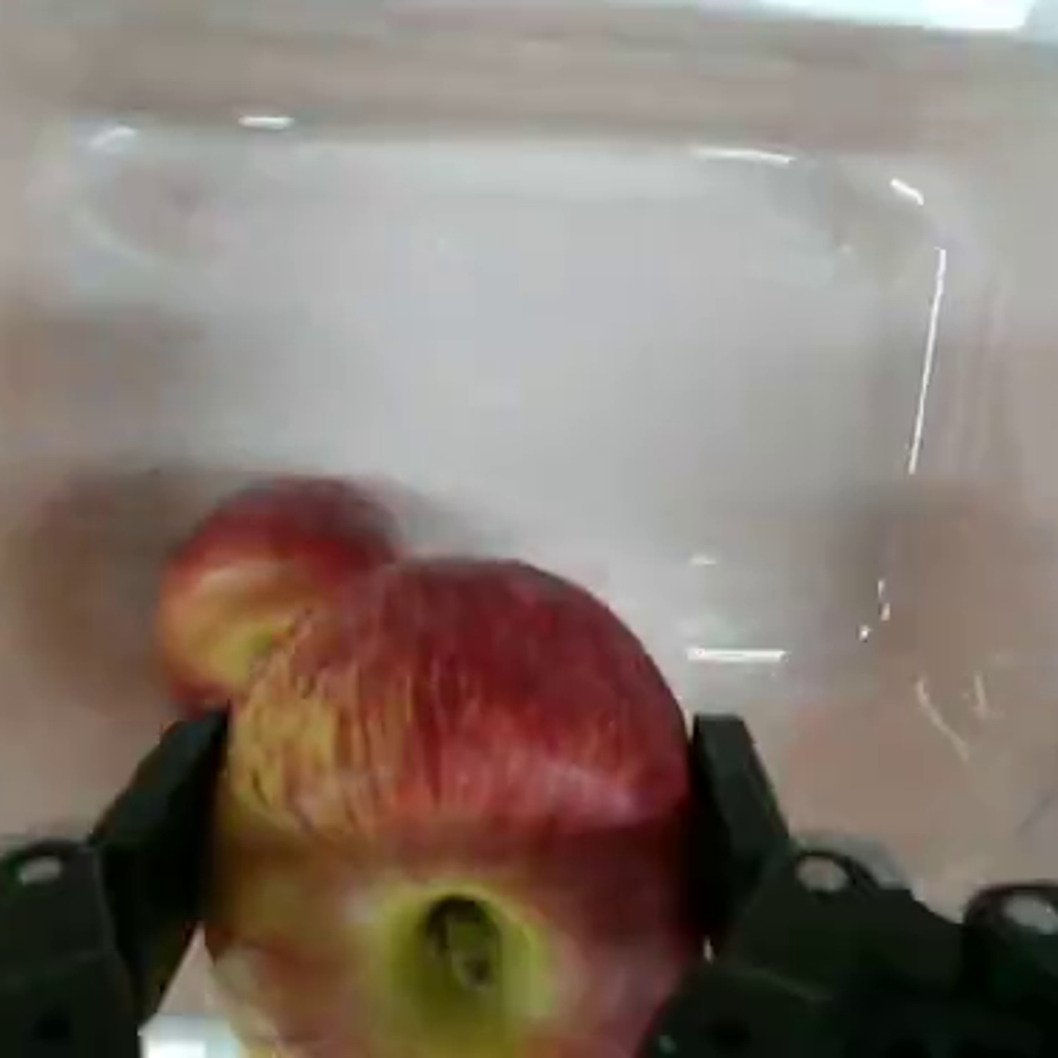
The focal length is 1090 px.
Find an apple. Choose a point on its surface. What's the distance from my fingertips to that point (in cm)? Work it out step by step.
Where the fingertips would meet: at (466, 753), depth ~ 15.6 cm
Apple: at (453, 818), depth ~ 11.6 cm
Forward = object depth - fingertip depth = 11.6 - 15.6 = -4.0 cm
Right of the fingertips ~ 0.1 cm
Down from the fingertips ~ -0.6 cm
Distance = sqrt(forward**2 + right**2 + down**2) = sqrt((-4.0)**2 + 0.1**2 + (-0.6)**2) = 4.0 cm
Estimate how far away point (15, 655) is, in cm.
37.4
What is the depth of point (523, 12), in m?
0.20
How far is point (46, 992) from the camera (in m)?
0.08
